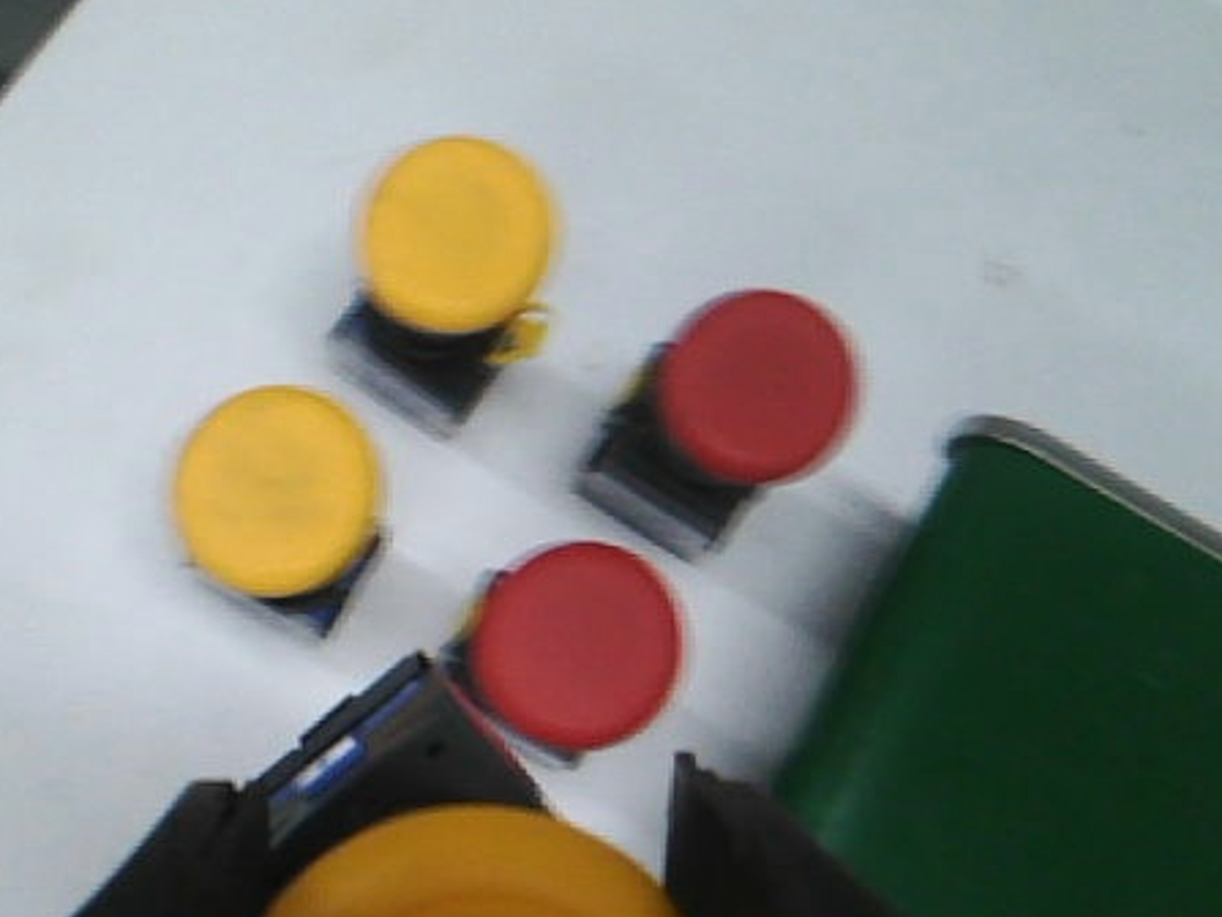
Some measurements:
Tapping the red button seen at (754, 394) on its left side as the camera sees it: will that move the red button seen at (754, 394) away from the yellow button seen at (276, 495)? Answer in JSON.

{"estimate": "yes"}

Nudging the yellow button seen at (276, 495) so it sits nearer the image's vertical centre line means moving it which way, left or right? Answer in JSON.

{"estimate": "right"}

